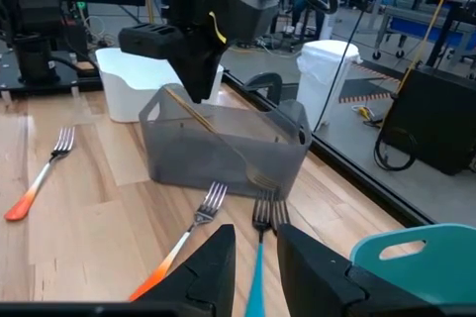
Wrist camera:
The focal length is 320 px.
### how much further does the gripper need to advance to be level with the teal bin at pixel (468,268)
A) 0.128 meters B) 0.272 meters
A

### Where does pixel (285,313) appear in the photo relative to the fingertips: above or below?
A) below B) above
A

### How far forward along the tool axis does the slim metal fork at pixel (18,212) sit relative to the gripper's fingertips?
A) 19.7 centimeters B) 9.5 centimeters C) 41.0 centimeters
A

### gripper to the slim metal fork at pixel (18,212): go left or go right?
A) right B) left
B

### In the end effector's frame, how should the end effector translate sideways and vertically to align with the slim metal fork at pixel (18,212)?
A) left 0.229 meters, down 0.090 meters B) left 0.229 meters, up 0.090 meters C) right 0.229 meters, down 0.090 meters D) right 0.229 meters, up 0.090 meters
A

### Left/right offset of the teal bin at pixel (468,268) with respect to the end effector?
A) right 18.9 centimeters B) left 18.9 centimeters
A

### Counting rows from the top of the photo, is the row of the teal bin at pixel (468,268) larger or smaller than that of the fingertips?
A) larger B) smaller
A

